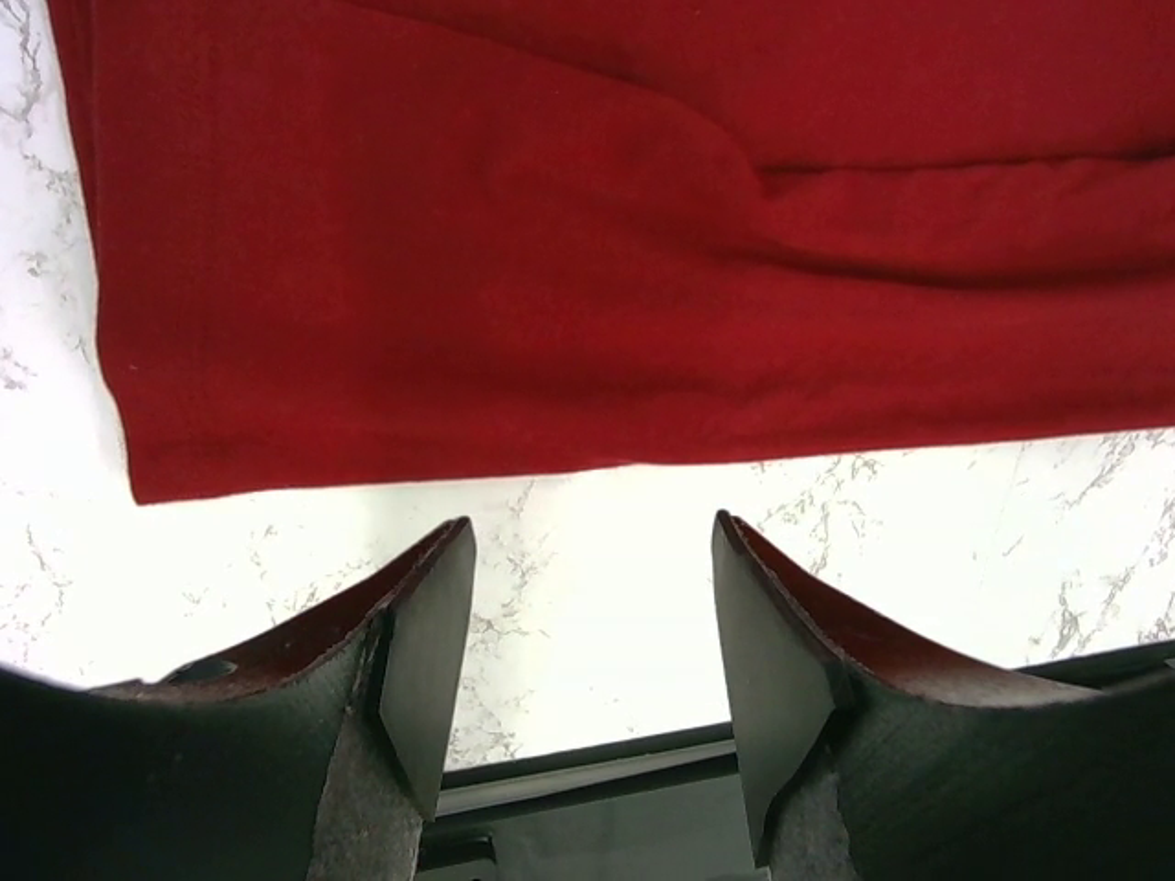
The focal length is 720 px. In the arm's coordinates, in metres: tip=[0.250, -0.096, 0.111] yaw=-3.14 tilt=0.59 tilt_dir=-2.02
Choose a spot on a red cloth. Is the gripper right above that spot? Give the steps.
Red cloth: pixel (417, 239)
Spot straight below the gripper: (510, 402)
Error right in the picture ≈ -0.025 m
Error up in the picture ≈ 0.052 m
Picture right, in the arm's axes = (cos(yaw), sin(yaw)) = (cos(-3.14), sin(-3.14)) = (-1.000, -0.002)
Picture up, in the arm's axes = (-sin(yaw), cos(yaw)) = (0.002, -1.000)
Move = error right × picture right + error up × picture up = -0.025 × (-1.000, -0.002) + 0.052 × (0.002, -1.000) = (0.025, -0.052) m
Goal = tip + move = (0.250, -0.096) + (0.025, -0.052) = (0.275, -0.148) m
Length of the move = √(0.025² + (-0.052)²) = 0.058 m
Lined up (within 0.02 m)? 0.058 ≥ 0.02, so no
